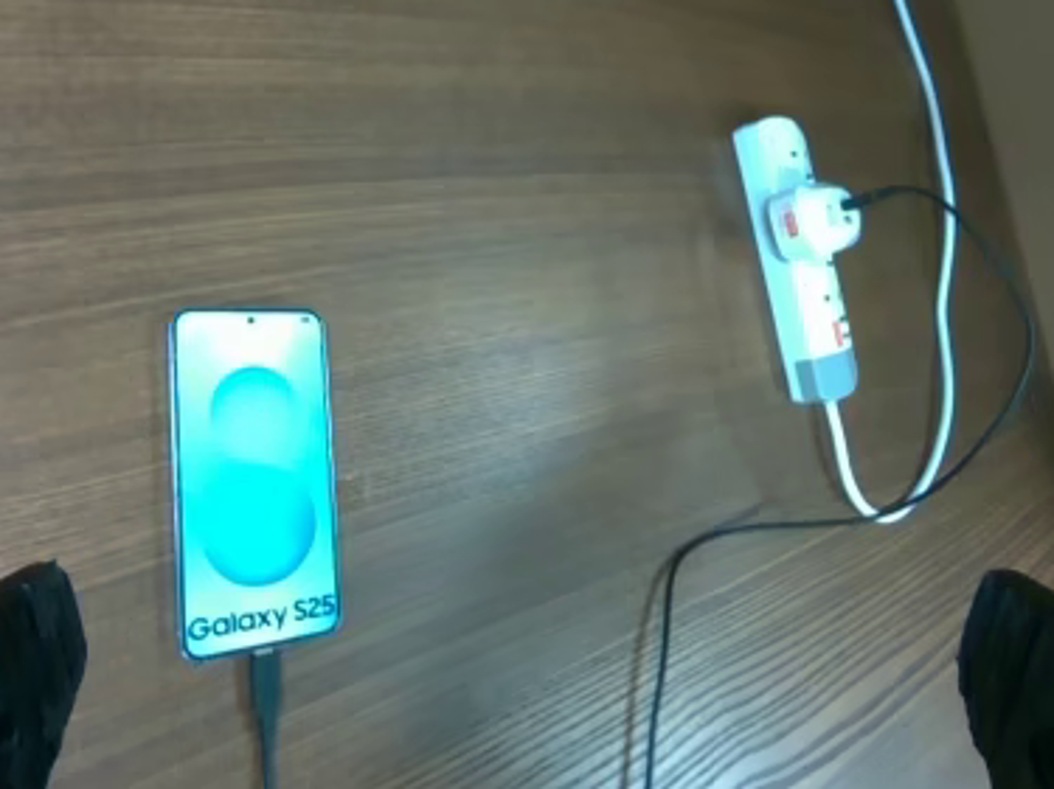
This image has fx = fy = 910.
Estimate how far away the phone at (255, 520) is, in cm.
38.9
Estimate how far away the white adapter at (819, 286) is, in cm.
64.1
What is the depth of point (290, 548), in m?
0.40
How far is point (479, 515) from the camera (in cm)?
46.7
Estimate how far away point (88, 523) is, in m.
0.36
